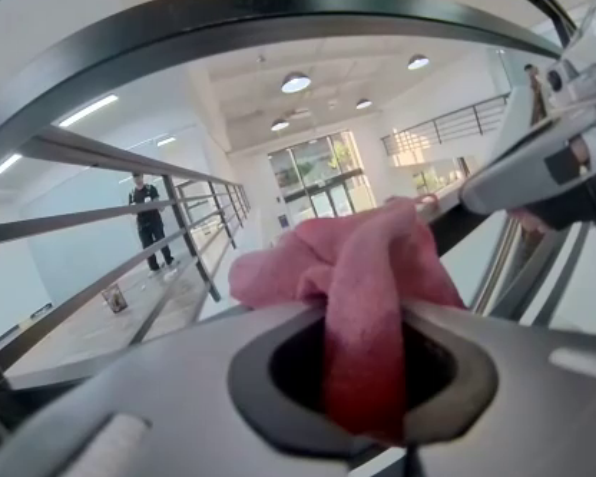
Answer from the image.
What is the depth value of the surface at (218, 50)? Answer in a sentence.
The distance from the camera to the surface at (218, 50) is 102 mm.
distance from camera to the surface at (353, 129)? Answer in a sentence.
The estimated depth of the surface at (353, 129) from the camera is 6620 mm.
What's the distance to the surface at (522, 290) from the camera position? Answer in a sentence.
In this image, the depth of the surface at (522, 290) is roughly 201 mm.
